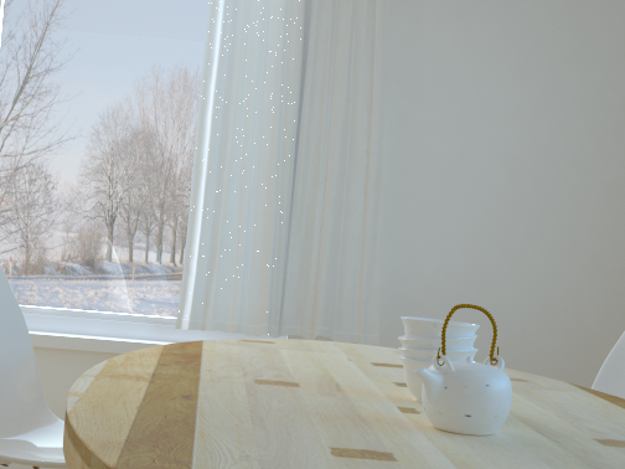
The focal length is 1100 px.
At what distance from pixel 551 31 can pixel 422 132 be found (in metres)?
0.65

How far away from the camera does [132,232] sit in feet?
14.4

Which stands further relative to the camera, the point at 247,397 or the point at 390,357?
the point at 390,357

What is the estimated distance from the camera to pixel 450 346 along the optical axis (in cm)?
211

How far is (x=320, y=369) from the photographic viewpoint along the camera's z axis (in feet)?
8.24

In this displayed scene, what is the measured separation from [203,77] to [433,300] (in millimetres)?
1266

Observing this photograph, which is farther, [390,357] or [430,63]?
[430,63]

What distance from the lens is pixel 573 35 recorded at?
4.46 metres

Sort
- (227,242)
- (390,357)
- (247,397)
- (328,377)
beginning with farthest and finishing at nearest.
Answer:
1. (227,242)
2. (390,357)
3. (328,377)
4. (247,397)

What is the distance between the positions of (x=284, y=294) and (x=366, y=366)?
1650 mm

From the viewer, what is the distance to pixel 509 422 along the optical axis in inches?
79.0

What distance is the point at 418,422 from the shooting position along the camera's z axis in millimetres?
1913

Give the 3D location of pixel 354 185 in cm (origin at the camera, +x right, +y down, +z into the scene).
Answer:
(16, -19, 432)

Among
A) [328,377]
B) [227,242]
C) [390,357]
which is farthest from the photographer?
[227,242]

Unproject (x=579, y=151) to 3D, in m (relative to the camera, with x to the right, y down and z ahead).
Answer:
(1.05, -0.33, 4.46)

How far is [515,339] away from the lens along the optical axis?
14.6ft

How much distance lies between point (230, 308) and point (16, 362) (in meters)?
1.49

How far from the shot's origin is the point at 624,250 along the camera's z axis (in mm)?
4481

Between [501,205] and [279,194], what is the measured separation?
892 mm

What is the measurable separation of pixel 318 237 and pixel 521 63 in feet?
3.51

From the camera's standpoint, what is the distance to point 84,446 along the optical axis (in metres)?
1.48

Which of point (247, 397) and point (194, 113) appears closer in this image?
point (247, 397)

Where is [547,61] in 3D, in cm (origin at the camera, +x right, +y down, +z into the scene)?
(93, -69, 445)
